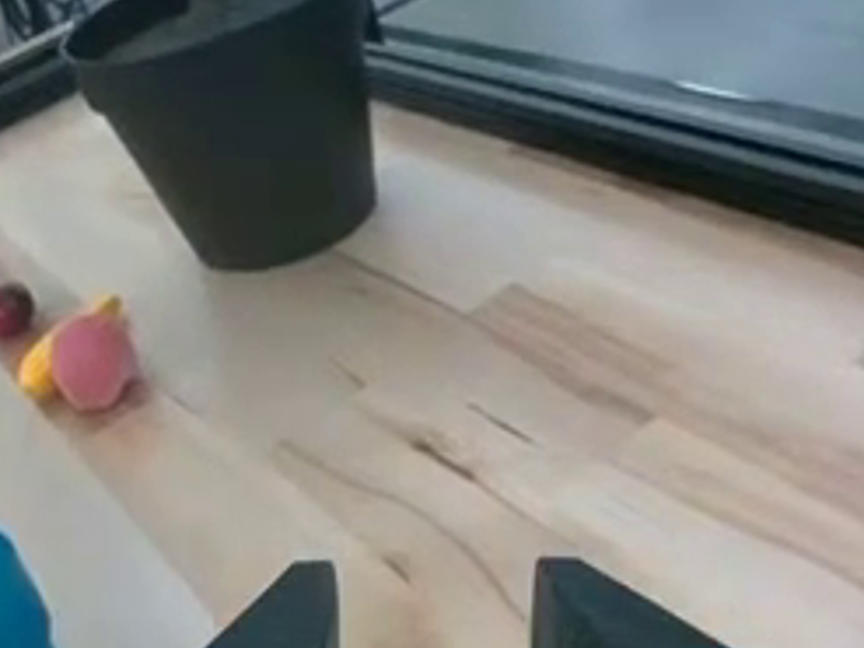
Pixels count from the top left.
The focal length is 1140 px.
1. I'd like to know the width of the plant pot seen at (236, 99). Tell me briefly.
Around 9.4 cm, I'd say.
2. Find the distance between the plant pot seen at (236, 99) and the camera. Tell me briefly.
Roughly 40.9 cm from the viewpoint.
